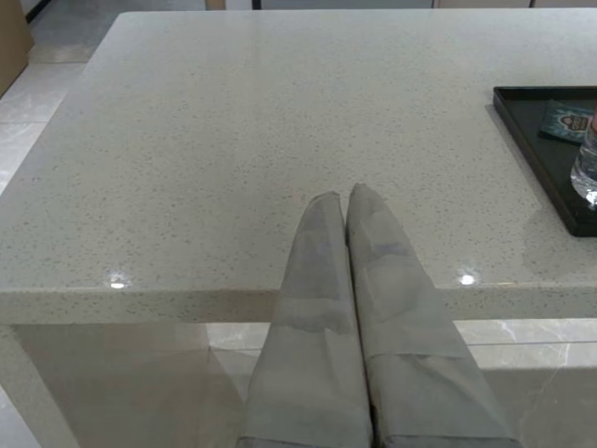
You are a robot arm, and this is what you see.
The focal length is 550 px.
From the camera, how far is the surface at (255, 243)? Answer in metres.

0.469 metres

How far off is the surface at (152, 82) from the surface at (55, 311)? Answer in metres.

0.370 metres

Guess how far the surface at (380, 64) is from the lens. Answer in metres.

0.755 metres

Calculate the distance from the surface at (122, 150) to the surface at (255, 243). Answer in metres.

0.209 metres

What distance separates the surface at (152, 82) from the camera? Answer in metres.

0.714 metres

The surface at (122, 150) is how far from the camera? Answer in metres.

0.582 metres

Would you say the surface at (521, 114) lies more than 1.4 metres from where the camera is?

no

how far away is the surface at (205, 89) from the camera in this shot
Answer in metres.

0.697 metres

